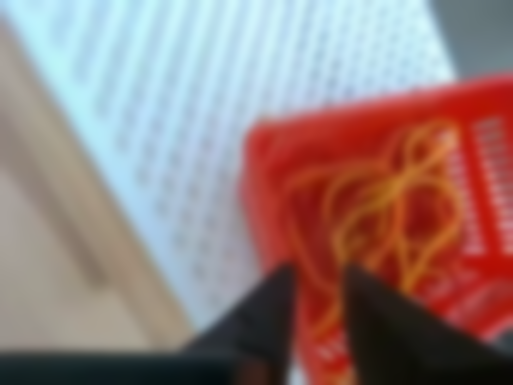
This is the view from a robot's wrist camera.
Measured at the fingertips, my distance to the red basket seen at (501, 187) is 14.1 centimetres.
